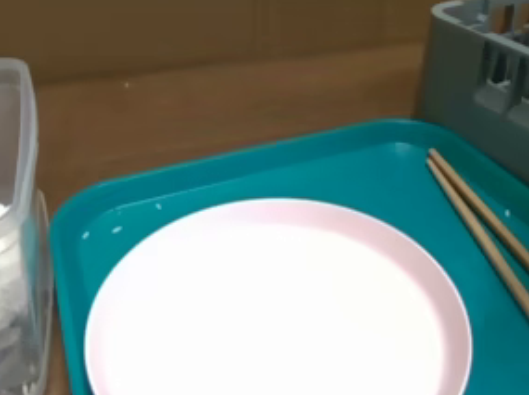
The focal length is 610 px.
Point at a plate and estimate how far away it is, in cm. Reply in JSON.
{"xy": [279, 342], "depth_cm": 30.3}
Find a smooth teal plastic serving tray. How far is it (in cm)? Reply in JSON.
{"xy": [353, 167], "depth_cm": 45.1}
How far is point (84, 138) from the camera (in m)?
0.493
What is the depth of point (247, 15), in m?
0.612
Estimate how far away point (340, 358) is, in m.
0.295
